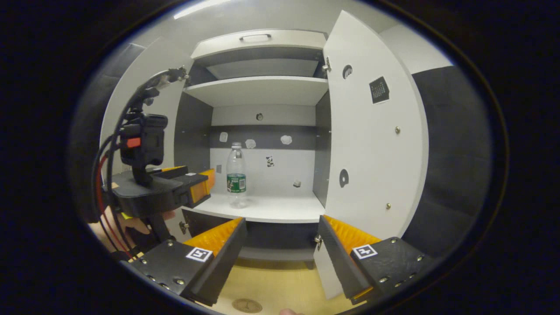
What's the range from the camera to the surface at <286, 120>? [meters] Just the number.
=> 0.611
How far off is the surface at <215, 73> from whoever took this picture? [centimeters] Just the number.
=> 49.1
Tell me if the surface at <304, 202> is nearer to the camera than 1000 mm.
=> yep
